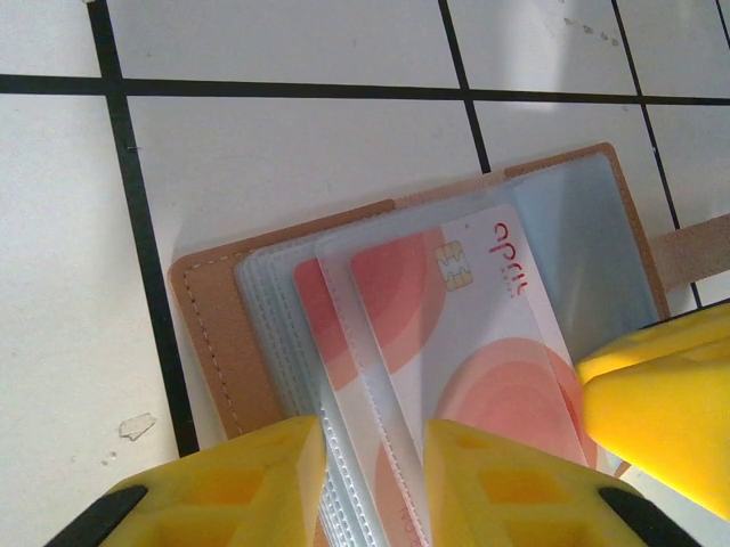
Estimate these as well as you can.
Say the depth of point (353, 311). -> 97 mm
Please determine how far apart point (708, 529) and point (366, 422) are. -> 158 mm
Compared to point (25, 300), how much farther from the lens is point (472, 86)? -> 62 mm
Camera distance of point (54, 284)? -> 85 mm
